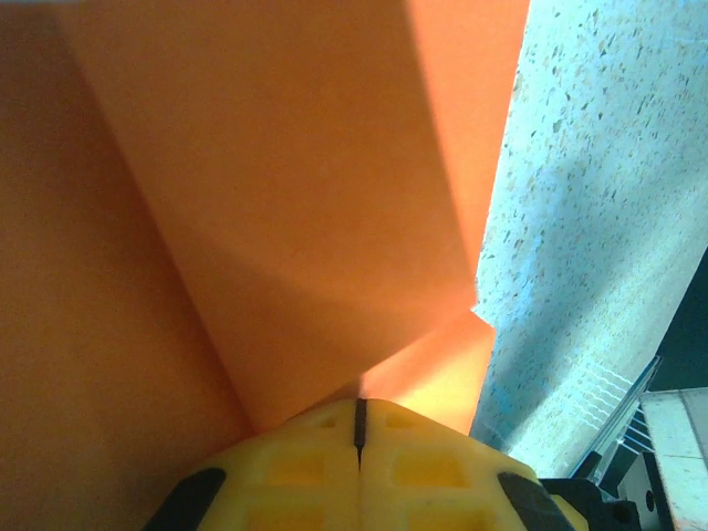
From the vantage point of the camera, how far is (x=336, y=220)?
6.6 centimetres

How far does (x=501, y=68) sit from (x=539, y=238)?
65 mm

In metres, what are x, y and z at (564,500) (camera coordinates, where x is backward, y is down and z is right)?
(-0.152, 0.084, 0.075)

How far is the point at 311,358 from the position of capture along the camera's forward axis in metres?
0.075

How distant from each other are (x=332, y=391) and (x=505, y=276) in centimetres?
6.6

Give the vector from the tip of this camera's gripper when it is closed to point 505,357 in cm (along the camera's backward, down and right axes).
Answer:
(-5.6, -0.2, 5.1)

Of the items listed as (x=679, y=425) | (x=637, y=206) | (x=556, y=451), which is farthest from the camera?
(x=556, y=451)

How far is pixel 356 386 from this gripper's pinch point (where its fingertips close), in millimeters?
12

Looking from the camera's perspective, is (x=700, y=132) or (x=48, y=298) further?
(x=700, y=132)

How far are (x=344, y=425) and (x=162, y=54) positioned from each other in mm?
63

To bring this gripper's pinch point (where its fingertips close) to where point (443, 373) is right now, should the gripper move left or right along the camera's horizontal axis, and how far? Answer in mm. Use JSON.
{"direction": "right", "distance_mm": 22}

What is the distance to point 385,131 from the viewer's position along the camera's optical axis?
0.065 metres

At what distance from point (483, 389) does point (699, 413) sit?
0.060 meters

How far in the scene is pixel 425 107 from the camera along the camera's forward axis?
0.224ft

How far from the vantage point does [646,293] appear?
305mm

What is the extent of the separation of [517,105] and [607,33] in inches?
1.63

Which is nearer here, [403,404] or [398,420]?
[398,420]

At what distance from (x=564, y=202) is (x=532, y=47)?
0.059m

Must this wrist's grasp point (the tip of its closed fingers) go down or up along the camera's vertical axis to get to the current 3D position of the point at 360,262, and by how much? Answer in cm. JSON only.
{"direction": "up", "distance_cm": 3.5}

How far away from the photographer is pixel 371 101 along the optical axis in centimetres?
6.2

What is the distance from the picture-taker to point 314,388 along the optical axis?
78 mm

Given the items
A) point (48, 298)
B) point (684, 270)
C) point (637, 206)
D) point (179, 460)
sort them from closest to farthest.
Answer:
point (48, 298), point (179, 460), point (637, 206), point (684, 270)

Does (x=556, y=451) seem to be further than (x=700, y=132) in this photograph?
Yes

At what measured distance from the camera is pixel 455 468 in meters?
0.065

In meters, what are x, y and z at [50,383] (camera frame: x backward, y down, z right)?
(-0.048, 0.013, -0.034)

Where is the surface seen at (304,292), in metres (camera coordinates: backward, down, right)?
(-0.068, 0.004, -0.008)

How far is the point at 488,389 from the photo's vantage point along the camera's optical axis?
0.151 metres
